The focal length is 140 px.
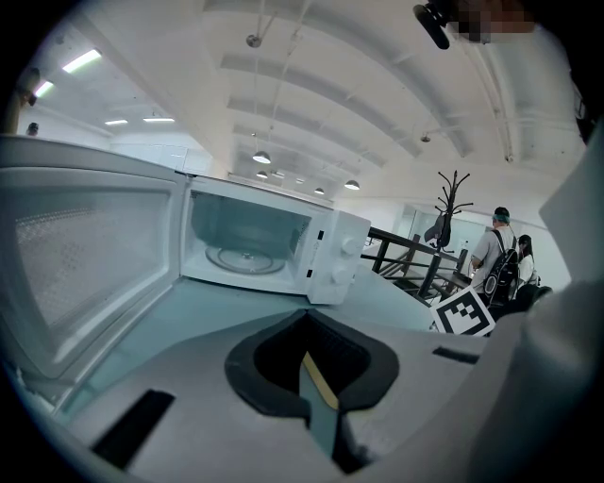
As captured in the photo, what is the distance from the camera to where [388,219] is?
4.793 m

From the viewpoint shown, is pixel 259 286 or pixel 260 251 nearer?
pixel 259 286

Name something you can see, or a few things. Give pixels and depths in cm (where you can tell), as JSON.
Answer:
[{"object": "glass turntable", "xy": [243, 259]}, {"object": "microwave", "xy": [274, 249], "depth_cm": 56.4}]

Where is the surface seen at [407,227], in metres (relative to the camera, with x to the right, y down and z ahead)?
(3.998, -0.453, 4.769)

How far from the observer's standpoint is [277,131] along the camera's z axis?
3.881 metres

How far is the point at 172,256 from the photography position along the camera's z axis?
239 millimetres

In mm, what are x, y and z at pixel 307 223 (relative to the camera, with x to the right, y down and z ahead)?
(10, -42, 359)

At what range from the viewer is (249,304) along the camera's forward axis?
0.298 m

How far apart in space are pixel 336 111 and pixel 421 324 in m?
4.275

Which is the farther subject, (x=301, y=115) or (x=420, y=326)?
(x=301, y=115)

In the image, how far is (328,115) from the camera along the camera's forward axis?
295.5 cm

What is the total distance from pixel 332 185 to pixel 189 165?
5735mm

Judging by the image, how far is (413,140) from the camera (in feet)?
9.018

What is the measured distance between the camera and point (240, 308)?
271 mm

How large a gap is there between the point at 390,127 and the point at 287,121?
2.779 metres

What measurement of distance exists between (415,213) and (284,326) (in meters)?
6.313

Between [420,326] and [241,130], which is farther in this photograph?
[241,130]

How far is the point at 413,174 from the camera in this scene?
3.680 meters
